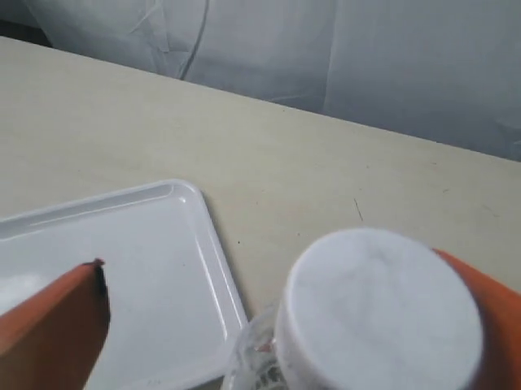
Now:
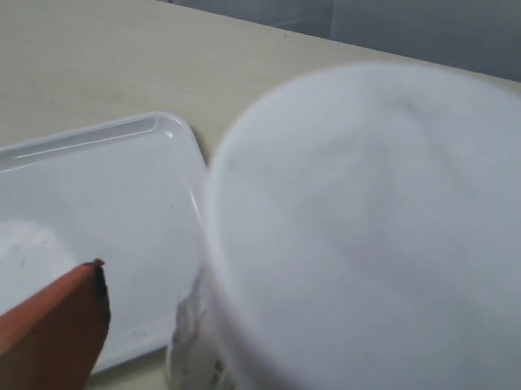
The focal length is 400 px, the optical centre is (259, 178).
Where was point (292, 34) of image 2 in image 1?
[290, 110]
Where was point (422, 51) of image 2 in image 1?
[404, 125]
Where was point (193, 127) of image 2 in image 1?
[202, 193]
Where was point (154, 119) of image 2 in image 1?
[169, 186]
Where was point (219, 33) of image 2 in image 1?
[226, 109]
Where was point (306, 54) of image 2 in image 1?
[302, 129]
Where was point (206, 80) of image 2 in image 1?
[214, 151]
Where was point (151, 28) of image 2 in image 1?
[167, 104]
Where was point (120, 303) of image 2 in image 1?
[136, 354]
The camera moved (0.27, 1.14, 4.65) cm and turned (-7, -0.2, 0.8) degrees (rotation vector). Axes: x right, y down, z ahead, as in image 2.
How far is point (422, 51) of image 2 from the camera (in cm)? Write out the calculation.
Same point in image 1: (404, 125)
Lens distortion: small
Without the rotation = (404, 125) rotated by (7, 0.2, -0.8) degrees = (408, 72)
Shift in y = 72 - 51 = 21 px
Pixels from centre = 72 - 178 = -106 px
Depth = (focal length * move down - pixels from centre * move ahead) / shift = (400 * 1.14 - (-106) * 4.65) / 21 = (456 - (-492.9)) / 21 = 948.9 / 21 = 45.2 cm
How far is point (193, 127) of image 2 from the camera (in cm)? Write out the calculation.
Same point in image 1: (202, 193)
Lens distortion: small
Without the rotation = (202, 193) rotated by (7, 0.2, -0.8) degrees = (203, 145)
Shift in y = 145 - 127 = 18 px
Pixels from centre = 145 - 178 = -33 px
Depth = (focal length * move down - pixels from centre * move ahead) / shift = (400 * 1.14 - (-33) * 4.65) / 18 = (456 - (-153.45)) / 18 = 609.45 / 18 = 33.9 cm
